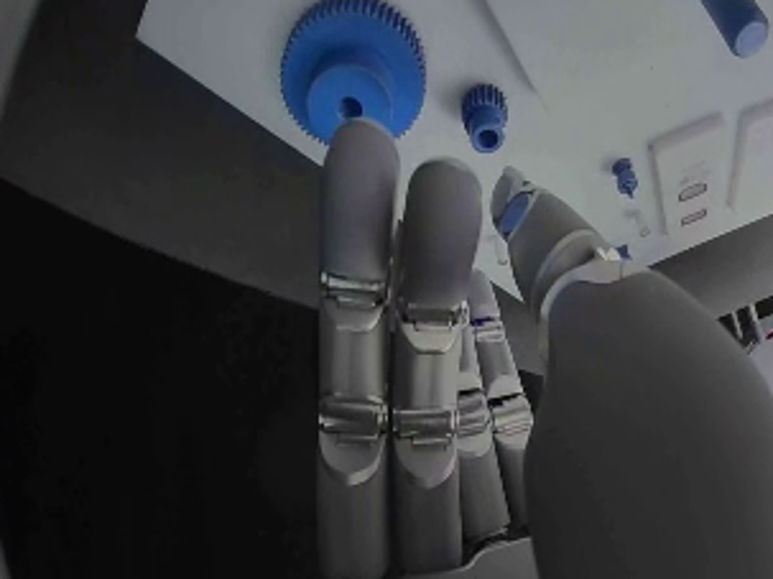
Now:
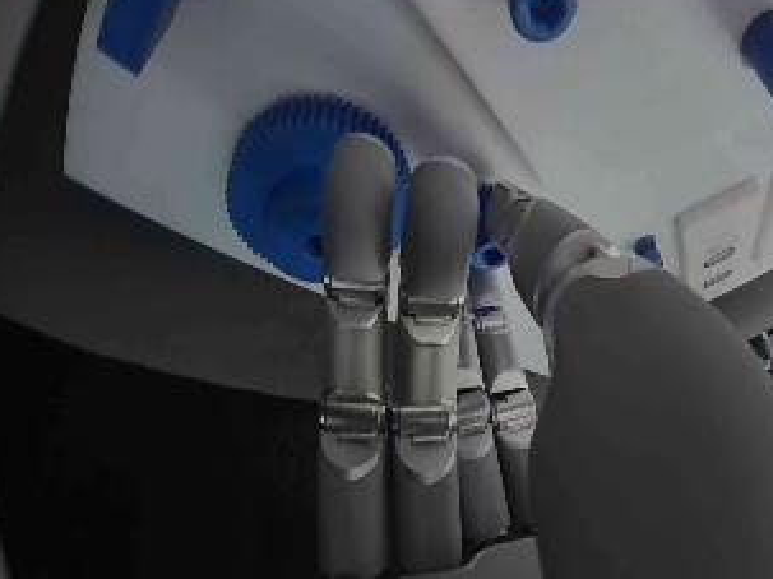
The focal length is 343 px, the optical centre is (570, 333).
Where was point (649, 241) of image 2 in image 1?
[626, 163]
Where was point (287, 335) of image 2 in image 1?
[300, 226]
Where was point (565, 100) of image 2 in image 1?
[547, 11]
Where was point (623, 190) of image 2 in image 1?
[600, 106]
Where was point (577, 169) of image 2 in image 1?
[558, 73]
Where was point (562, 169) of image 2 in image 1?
[546, 72]
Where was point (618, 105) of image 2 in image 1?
[589, 20]
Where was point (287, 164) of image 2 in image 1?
[334, 41]
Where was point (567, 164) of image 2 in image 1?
[550, 68]
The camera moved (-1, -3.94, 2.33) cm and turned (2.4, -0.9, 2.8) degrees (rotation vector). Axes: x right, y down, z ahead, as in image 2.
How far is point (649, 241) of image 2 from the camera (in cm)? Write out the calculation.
Same point in image 1: (626, 163)
Lens distortion: too large to triangulate
Depth by eye ≈ 18.9 cm
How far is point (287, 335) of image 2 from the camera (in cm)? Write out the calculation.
Same point in image 1: (300, 226)
Lens distortion: too large to triangulate
Depth by eye ≈ 15.4 cm
